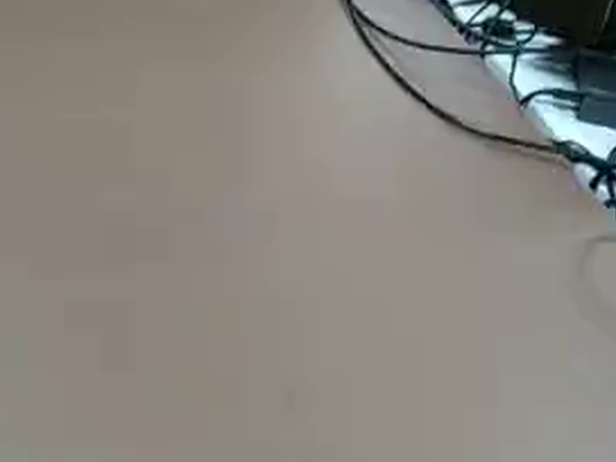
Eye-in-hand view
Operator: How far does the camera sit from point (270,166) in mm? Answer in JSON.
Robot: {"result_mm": 667}
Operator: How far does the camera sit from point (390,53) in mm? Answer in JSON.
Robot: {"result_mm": 828}
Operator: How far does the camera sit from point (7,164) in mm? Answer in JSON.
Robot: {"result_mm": 625}
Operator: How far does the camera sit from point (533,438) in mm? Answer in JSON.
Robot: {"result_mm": 498}
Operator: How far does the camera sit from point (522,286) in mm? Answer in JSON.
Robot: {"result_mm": 600}
